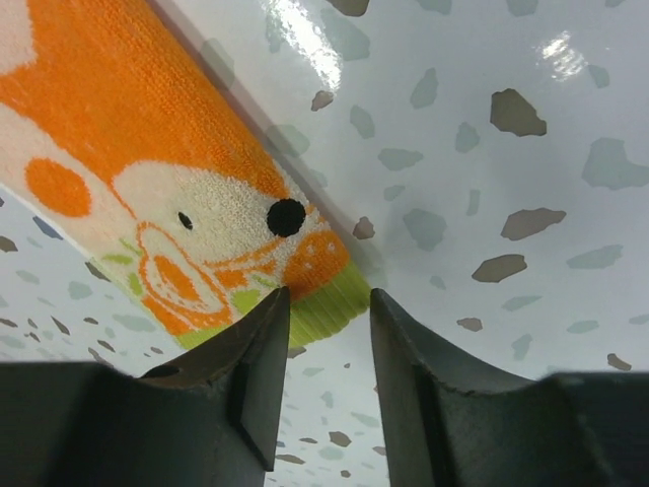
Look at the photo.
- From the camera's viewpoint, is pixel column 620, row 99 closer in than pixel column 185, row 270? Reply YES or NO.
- YES
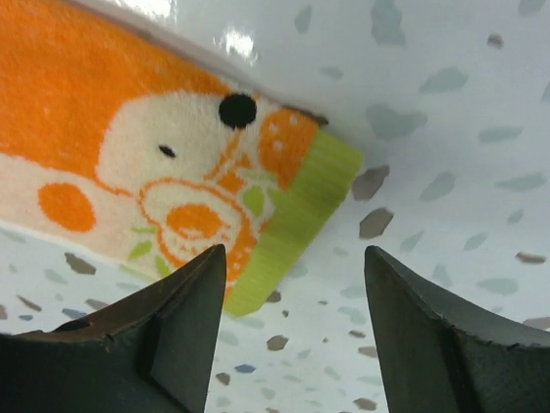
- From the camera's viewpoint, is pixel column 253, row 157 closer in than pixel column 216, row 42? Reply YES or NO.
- NO
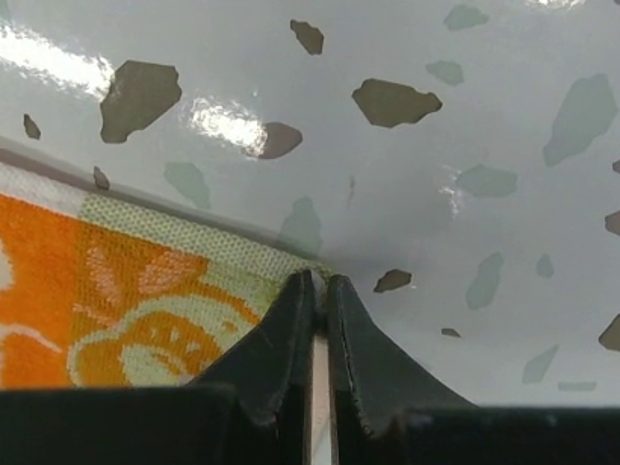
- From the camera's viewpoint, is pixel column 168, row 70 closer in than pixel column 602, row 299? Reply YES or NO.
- YES
